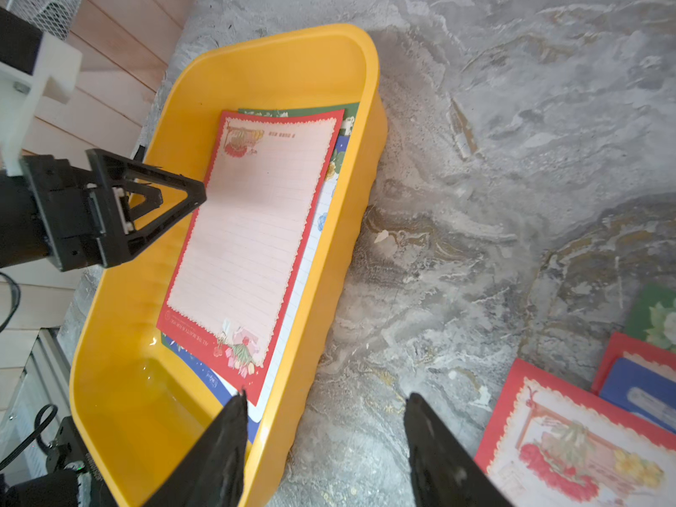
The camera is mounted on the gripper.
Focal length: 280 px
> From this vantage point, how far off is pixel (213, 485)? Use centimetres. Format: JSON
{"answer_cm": 6.7}
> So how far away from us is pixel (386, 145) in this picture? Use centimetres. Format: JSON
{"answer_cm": 24.1}
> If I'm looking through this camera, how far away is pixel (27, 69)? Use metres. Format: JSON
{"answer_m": 0.156}
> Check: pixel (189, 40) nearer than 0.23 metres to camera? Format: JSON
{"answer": false}
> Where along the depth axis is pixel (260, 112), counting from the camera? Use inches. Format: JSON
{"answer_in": 12.3}
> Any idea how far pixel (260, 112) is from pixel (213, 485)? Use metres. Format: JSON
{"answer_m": 0.323}
